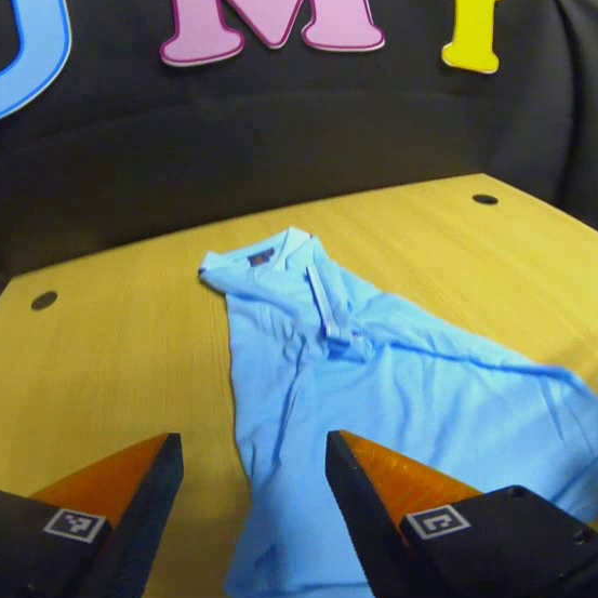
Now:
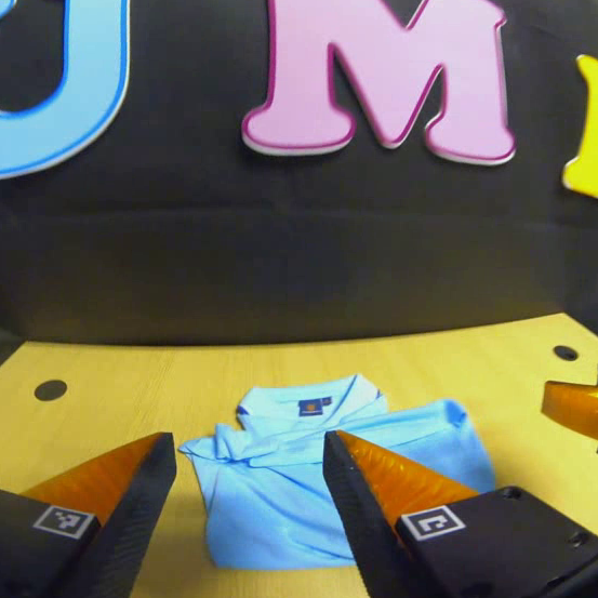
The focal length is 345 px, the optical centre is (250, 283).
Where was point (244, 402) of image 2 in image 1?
[204, 264]
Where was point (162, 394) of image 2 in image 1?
[137, 281]
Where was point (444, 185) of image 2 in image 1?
[329, 69]
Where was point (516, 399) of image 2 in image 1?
[437, 230]
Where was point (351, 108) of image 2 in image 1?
[240, 27]
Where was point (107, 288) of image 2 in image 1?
[77, 198]
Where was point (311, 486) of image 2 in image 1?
[270, 300]
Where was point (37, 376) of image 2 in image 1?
[30, 296]
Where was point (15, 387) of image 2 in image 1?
[11, 314]
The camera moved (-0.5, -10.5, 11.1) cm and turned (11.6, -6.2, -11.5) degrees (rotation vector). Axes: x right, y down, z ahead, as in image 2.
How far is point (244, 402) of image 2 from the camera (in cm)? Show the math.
In image 1: (204, 264)
Lens distortion: too large to triangulate
Depth by eye ≈ 40.2 cm
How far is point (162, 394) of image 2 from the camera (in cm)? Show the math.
In image 1: (137, 281)
Lens distortion: too large to triangulate
Depth by eye ≈ 43.1 cm
